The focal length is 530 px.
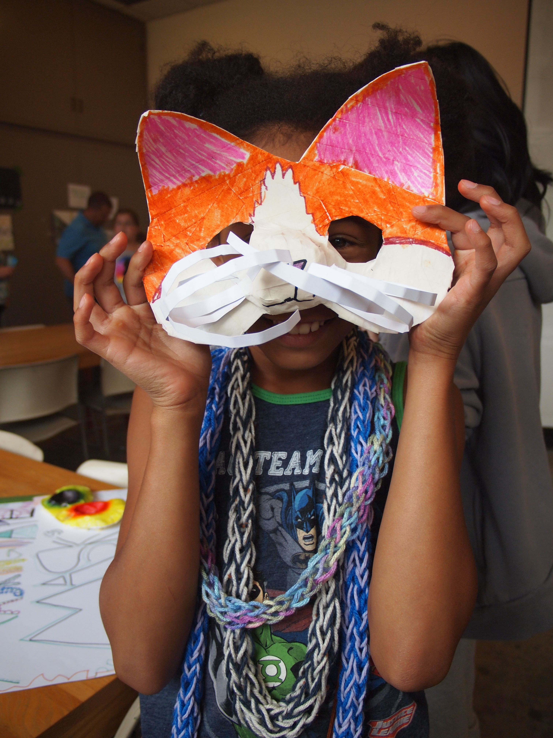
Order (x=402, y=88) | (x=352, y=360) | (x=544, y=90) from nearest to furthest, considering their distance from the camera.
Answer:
1. (x=402, y=88)
2. (x=352, y=360)
3. (x=544, y=90)

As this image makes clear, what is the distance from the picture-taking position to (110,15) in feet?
15.8

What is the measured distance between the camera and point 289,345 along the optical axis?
0.69 meters

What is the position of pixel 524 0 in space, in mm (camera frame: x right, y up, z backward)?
(1482, 2197, -3150)

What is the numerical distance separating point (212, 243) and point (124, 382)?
2086 mm

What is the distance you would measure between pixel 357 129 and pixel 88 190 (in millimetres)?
4842

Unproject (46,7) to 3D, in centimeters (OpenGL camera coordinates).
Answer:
(-191, 300, -438)

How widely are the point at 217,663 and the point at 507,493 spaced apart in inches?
22.1

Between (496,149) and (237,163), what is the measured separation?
1.97ft

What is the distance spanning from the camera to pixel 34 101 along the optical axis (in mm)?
4387

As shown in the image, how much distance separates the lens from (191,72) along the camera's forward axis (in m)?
0.78

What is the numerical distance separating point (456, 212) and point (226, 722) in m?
0.69

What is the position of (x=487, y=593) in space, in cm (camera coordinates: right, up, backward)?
(38, -40, -95)

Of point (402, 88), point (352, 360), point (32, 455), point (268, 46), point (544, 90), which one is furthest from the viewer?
point (268, 46)

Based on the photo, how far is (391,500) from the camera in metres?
0.65

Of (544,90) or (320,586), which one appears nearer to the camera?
(320,586)

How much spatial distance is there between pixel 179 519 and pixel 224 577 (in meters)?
0.10

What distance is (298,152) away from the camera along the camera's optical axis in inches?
26.1

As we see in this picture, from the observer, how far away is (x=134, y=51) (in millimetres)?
5059

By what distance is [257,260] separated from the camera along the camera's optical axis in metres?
0.57

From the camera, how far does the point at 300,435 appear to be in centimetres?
75

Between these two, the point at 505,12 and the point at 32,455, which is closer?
the point at 32,455

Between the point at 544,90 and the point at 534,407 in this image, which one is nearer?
the point at 534,407
